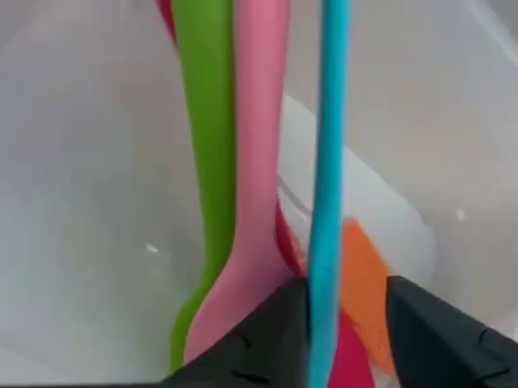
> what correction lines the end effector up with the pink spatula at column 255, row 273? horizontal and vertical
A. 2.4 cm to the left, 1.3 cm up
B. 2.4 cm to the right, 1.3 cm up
A.
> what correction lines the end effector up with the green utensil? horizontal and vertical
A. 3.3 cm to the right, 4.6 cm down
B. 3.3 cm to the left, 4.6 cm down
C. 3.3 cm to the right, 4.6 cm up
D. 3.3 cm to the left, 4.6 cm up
D.
